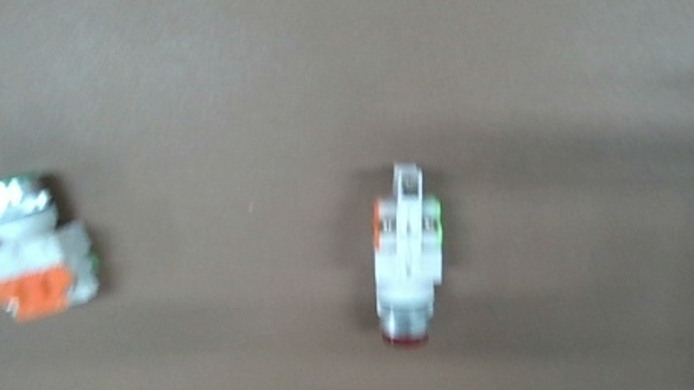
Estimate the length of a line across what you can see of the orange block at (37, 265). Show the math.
Real span: about 6.4 cm
Opposite edges: (11, 178), (52, 313)
Span in pixels = sqrt((52 - 11)^2 + (313 - 178)^2) = 141 px
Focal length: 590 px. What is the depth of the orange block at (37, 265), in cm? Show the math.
Distance = focal length * real span / span in pixels = 590 * 6.4 / 141 = 26.8 cm
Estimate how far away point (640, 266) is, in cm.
31.0
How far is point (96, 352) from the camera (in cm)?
30.5
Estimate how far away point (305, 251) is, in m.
0.30
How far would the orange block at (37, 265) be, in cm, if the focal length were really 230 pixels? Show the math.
Distance = focal length * real span / span in pixels = 230 * 6.4 / 141 = 10.4 cm
